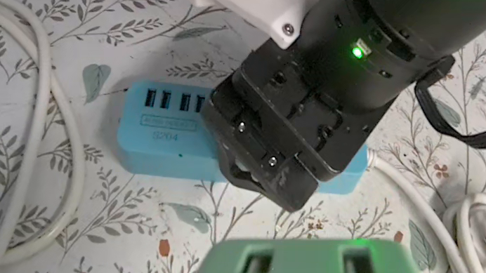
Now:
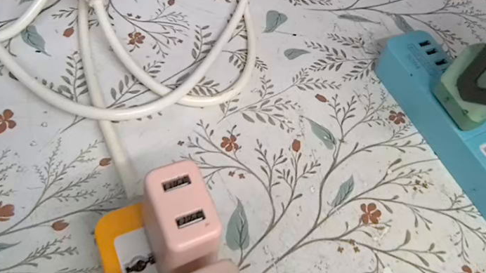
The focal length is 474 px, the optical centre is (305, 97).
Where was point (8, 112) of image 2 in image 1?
out of view
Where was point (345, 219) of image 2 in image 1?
out of view
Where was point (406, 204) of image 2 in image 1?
hidden
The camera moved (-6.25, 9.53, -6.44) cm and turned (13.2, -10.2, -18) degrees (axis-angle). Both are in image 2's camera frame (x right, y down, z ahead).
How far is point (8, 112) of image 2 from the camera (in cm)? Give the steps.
Match in image 1: out of view, so can't triangulate
Depth ≈ 30.4 cm
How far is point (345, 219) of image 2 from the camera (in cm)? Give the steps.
Match in image 1: out of view, so can't triangulate
Depth ≈ 31.5 cm
